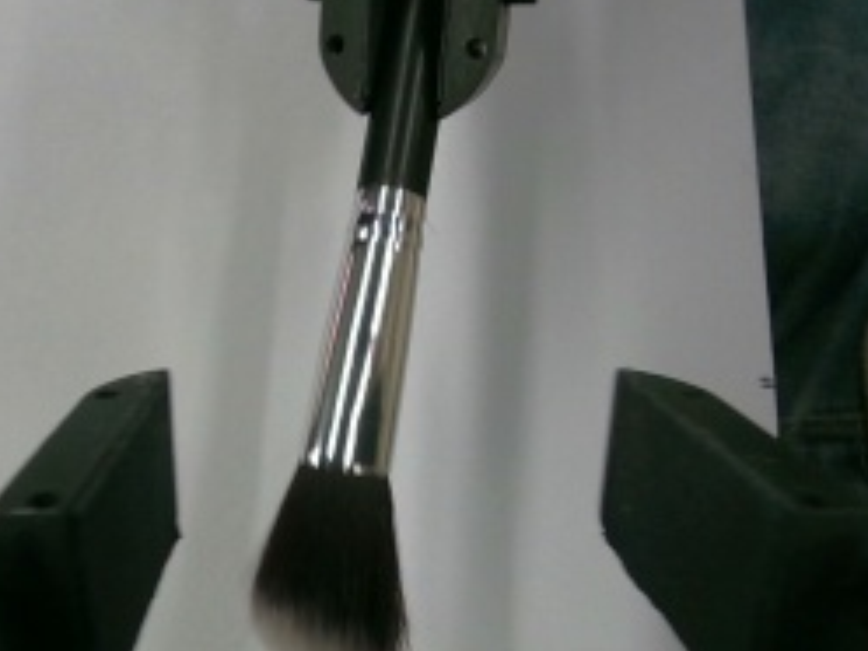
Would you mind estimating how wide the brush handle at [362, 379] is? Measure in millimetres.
14
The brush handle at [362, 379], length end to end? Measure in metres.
0.048
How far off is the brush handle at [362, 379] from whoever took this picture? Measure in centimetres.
12.5
